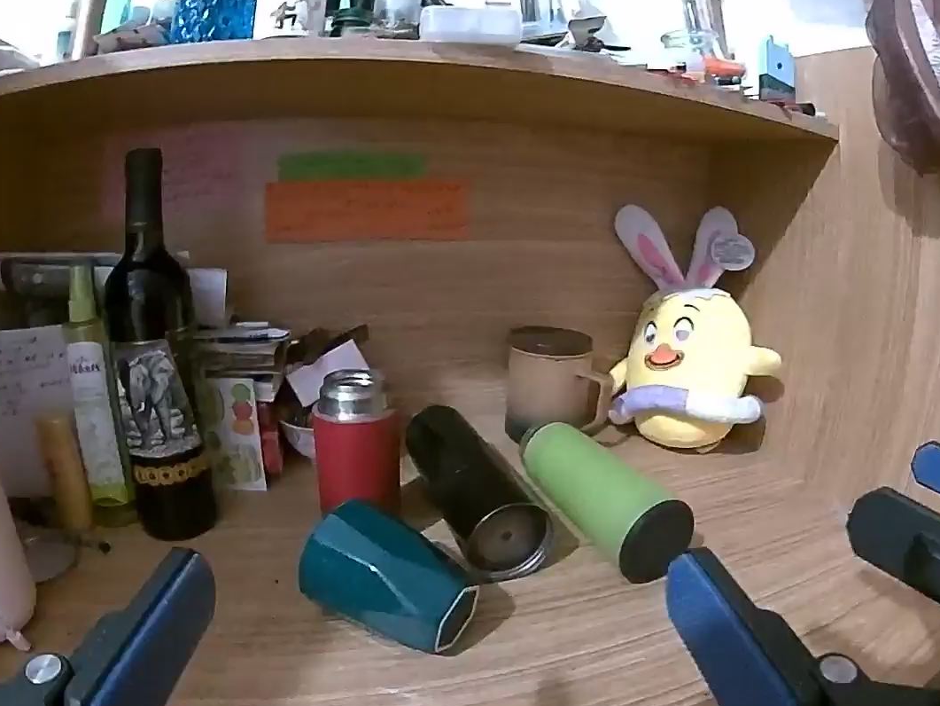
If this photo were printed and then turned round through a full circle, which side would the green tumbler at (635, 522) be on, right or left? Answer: Right
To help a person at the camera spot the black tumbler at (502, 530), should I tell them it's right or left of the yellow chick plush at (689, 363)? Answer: Left
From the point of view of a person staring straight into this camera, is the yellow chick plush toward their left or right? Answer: Left
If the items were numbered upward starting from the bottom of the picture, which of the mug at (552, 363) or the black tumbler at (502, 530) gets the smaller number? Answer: The black tumbler
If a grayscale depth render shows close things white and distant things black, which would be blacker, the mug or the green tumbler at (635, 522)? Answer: The mug
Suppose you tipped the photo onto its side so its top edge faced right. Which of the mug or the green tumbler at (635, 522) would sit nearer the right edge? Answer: The mug
